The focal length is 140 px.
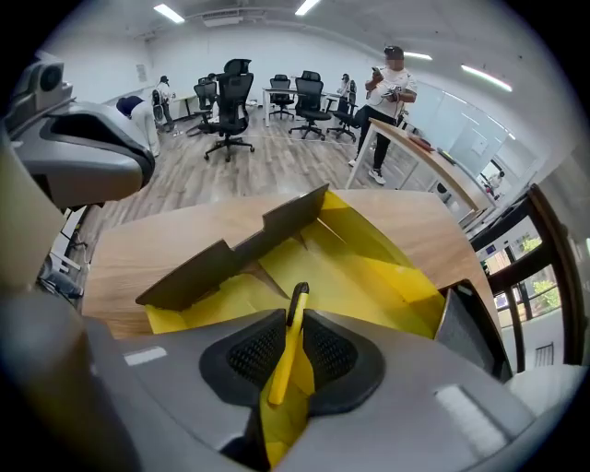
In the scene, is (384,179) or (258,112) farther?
(258,112)

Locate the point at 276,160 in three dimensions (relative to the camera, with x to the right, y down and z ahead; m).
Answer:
(-0.244, -1.019, 1.665)

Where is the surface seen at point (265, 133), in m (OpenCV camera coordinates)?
(-0.545, -1.940, 2.163)

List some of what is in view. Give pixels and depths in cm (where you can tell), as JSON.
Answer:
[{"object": "box", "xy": [369, 277], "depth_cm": 15.2}, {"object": "table", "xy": [139, 259]}, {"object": "utility knife", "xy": [288, 349]}]

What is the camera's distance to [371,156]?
7.006 feet

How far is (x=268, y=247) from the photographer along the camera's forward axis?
15.6 cm

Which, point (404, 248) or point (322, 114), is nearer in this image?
point (404, 248)

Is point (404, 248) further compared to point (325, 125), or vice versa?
point (325, 125)

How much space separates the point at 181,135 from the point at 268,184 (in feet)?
9.361

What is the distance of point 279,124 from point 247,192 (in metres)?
2.315

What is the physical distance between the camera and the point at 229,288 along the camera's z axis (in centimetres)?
13.7

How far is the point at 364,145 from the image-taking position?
3.330 feet

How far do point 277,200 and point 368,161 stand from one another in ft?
8.154

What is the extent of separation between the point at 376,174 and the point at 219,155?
7.194 ft

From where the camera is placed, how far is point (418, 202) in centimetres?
24.9

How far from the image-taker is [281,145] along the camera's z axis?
6.330 ft

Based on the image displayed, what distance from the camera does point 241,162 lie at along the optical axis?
158.9 centimetres

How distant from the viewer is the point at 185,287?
0.352 ft
